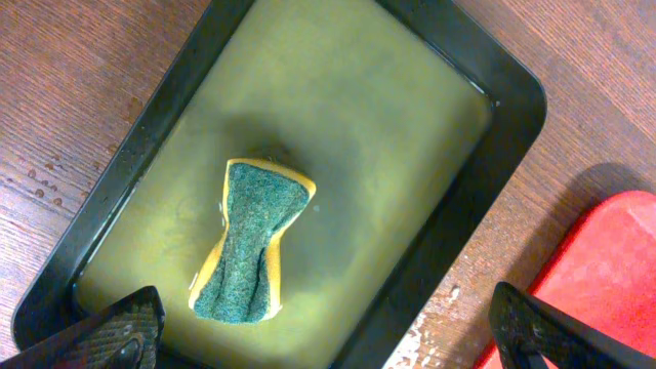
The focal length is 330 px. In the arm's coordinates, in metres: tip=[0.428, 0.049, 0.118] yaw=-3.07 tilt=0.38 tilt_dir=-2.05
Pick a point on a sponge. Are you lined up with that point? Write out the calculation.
Sponge: at (268, 191)
Where the gripper would land: (291, 221)
Offset right in the picture: about -0.014 m
Offset up in the picture: about 0.019 m
Picture right, in the arm's axes = (cos(yaw), sin(yaw)) = (cos(-3.07), sin(-3.07)) = (-0.997, -0.072)
Picture up, in the arm's axes = (-sin(yaw), cos(yaw)) = (0.072, -0.997)
Move = offset right * picture right + offset up * picture up = -0.014 * (-0.997, -0.072) + 0.019 * (0.072, -0.997) = (0.015, -0.018) m
Goal = tip + move = (0.428, 0.049) + (0.015, -0.018) = (0.443, 0.031) m
Length of the move = sqrt(0.015^2 + (-0.018)^2) = 0.023 m
Lined up (within 0.02 m)? 0.023 >= 0.02, so no
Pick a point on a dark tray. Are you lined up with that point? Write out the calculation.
Dark tray: at (458, 40)
Where the gripper would land: (291, 221)
Offset right in the picture: about 0.104 m
Offset up in the picture: about 0.109 m
Picture right, in the arm's axes = (cos(yaw), sin(yaw)) = (cos(-3.07), sin(-3.07)) = (-0.997, -0.072)
Picture up, in the arm's axes = (-sin(yaw), cos(yaw)) = (0.072, -0.997)
Move = offset right * picture right + offset up * picture up = 0.104 * (-0.997, -0.072) + 0.109 * (0.072, -0.997) = (-0.096, -0.116) m
Goal = tip + move = (0.428, 0.049) + (-0.096, -0.116) = (0.332, -0.067) m
Length of the move = sqrt((-0.096)^2 + (-0.116)^2) = 0.151 m
Lined up (within 0.02 m)? 0.151 >= 0.02, so no
